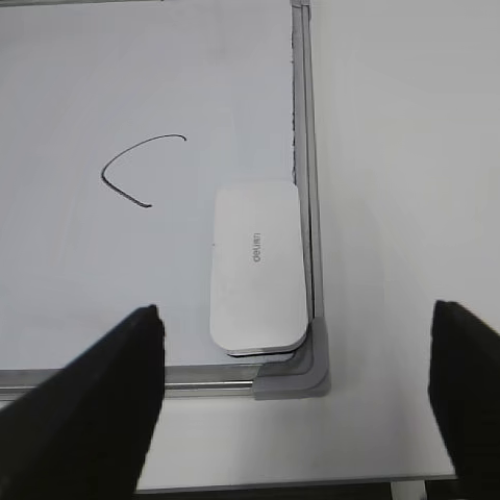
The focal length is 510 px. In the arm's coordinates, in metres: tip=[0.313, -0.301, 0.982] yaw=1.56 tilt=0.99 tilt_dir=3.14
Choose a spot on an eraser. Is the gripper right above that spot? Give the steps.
Eraser: at (258, 267)
Spot straight below the gripper: (295, 466)
Error right in the picture ≈ -0.022 m
Error up in the picture ≈ 0.119 m
Picture right, in the arm's axes = (cos(yaw), sin(yaw)) = (cos(1.56), sin(1.56)) = (0.011, 1.000)
Picture up, in the arm's axes = (-sin(yaw), cos(yaw)) = (-1.000, 0.011)
Move = error right · picture right + error up · picture up = -0.022 · (0.011, 1.000) + 0.119 · (-1.000, 0.011) = (-0.119, -0.021) m
Goal = tip + move = (0.313, -0.301) + (-0.119, -0.021) = (0.194, -0.322) m
Length of the move = √((-0.119)² + (-0.021)²) = 0.121 m
Lined up (within 0.02 m)? 0.121 ≥ 0.02, so no
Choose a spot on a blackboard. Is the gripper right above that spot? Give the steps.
Blackboard: at (48, 270)
Spot straight below the gripper: (295, 466)
Error right in the picture ≈ -0.176 m
Error up in the picture ≈ 0.135 m
Picture right, in the arm's axes = (cos(yaw), sin(yaw)) = (cos(1.56), sin(1.56)) = (0.011, 1.000)
Picture up, in the arm's axes = (-sin(yaw), cos(yaw)) = (-1.000, 0.011)
Move = error right · picture right + error up · picture up = -0.176 · (0.011, 1.000) + 0.135 · (-1.000, 0.011) = (-0.137, -0.175) m
Goal = tip + move = (0.313, -0.301) + (-0.137, -0.175) = (0.176, -0.476) m
Length of the move = √((-0.137)² + (-0.175)²) = 0.222 m
Lined up (within 0.02 m)? 0.222 ≥ 0.02, so no
